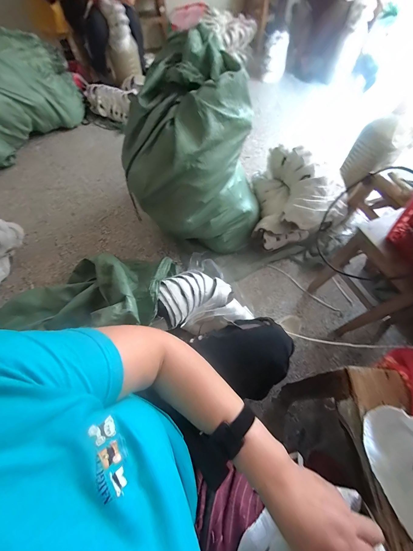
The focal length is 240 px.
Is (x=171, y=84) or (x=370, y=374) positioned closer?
(x=370, y=374)

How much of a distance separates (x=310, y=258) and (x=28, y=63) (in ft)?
6.033

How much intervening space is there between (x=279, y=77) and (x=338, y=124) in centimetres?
66.5

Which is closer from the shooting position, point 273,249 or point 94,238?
point 273,249

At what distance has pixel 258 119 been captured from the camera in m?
1.602

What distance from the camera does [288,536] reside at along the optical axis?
0.825ft

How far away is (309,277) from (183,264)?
543mm

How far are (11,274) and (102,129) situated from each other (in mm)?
1124

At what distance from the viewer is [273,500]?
0.263 meters

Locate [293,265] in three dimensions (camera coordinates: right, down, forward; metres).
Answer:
(0.380, -0.042, 1.040)

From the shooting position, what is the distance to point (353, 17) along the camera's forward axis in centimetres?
153.3

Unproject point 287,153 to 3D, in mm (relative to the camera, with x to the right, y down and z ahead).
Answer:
(324, -492, 956)

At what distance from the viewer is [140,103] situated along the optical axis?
2.484 ft

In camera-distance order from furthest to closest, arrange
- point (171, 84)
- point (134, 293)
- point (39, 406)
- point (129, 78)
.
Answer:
point (129, 78)
point (134, 293)
point (171, 84)
point (39, 406)

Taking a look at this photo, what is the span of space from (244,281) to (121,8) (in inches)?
73.39

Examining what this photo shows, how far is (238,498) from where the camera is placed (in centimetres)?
36.6

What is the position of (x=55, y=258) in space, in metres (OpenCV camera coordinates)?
(-0.712, -0.082, 1.117)

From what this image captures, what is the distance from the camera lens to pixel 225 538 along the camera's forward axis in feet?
1.078

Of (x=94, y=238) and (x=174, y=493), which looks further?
(x=94, y=238)

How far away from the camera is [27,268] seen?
1089mm

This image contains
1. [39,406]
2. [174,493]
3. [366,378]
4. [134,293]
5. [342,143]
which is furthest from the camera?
[342,143]

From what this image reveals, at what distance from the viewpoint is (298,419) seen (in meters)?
0.773

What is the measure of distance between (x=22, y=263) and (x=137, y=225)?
0.555m
